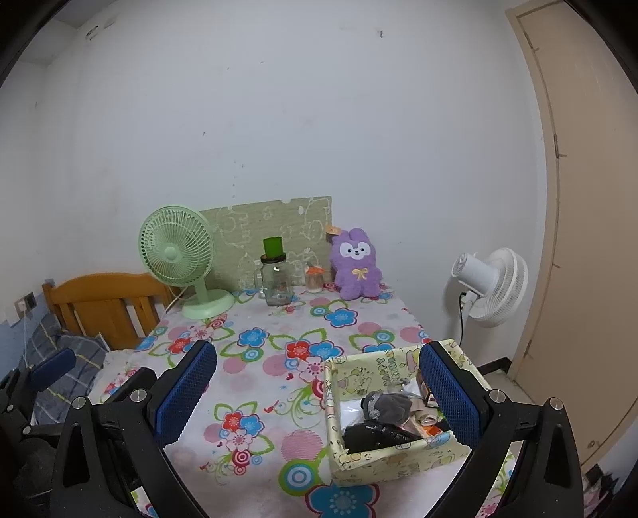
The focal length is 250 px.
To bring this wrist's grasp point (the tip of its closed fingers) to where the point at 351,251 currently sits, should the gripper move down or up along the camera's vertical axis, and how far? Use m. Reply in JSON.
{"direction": "up", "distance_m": 0.100}

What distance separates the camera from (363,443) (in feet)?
0.723

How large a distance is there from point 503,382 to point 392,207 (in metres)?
1.227

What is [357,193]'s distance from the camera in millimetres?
732

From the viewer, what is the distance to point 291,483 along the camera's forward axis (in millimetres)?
218

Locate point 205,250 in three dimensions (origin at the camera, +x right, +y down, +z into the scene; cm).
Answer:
(-27.2, -5.7, 55.2)

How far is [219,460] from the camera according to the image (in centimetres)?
24.5

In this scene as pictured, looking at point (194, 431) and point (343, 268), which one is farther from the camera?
point (343, 268)

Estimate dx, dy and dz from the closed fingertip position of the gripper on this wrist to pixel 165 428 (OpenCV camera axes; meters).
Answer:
(-0.051, 0.015, -0.072)

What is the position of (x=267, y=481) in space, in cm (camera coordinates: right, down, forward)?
(-6.1, 25.9, 21.9)

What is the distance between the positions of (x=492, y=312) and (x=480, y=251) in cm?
31.5

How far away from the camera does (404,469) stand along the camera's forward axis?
7.51 inches

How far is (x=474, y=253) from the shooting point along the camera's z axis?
831 millimetres

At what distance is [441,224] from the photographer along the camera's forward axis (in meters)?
0.784

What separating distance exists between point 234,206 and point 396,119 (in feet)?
1.947

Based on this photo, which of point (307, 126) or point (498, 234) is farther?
point (498, 234)

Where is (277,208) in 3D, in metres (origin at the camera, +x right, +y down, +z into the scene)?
(-0.122, -0.198, 0.733)

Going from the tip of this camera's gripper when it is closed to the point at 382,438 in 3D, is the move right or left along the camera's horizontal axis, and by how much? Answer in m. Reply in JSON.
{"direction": "right", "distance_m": 0.070}

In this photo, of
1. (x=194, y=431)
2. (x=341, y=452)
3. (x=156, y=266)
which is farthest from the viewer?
(x=156, y=266)

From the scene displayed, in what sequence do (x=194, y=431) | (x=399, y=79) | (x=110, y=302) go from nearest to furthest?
(x=194, y=431), (x=399, y=79), (x=110, y=302)

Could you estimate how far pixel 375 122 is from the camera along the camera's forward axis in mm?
655

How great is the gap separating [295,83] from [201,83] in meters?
0.314

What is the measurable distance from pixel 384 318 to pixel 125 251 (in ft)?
2.999

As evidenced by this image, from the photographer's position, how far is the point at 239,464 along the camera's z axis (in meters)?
0.242

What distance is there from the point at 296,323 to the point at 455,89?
978 mm

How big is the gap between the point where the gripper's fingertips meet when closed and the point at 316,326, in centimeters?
44.8

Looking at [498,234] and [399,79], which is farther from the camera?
[498,234]
